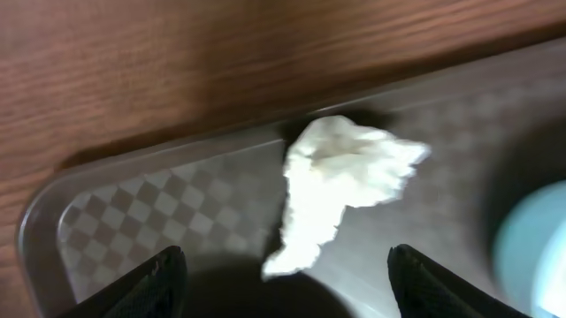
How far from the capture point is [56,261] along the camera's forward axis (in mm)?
179

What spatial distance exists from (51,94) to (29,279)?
11.2 centimetres

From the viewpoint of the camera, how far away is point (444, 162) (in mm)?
174

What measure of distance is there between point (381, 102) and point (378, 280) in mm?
110

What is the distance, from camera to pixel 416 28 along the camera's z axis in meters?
0.169

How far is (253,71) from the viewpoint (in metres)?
0.172

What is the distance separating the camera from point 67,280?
0.181m

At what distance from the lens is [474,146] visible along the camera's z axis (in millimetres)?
173

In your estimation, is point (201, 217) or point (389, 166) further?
point (201, 217)

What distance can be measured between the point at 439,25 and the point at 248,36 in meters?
0.113

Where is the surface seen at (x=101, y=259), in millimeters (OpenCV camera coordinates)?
(-117, 63, 181)

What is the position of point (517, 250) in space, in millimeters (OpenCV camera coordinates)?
(131, 51, 160)

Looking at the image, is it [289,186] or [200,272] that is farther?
[200,272]

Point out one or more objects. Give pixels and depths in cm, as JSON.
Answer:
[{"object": "light-blue bowl", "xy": [535, 252], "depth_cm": 14.8}, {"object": "crumpled white paper", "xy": [340, 180], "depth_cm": 14.3}, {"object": "brown serving tray", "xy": [133, 230], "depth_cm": 17.9}]

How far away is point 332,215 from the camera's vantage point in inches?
5.99

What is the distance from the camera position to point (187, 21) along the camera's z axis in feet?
0.558

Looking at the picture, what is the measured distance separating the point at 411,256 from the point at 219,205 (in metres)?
0.124
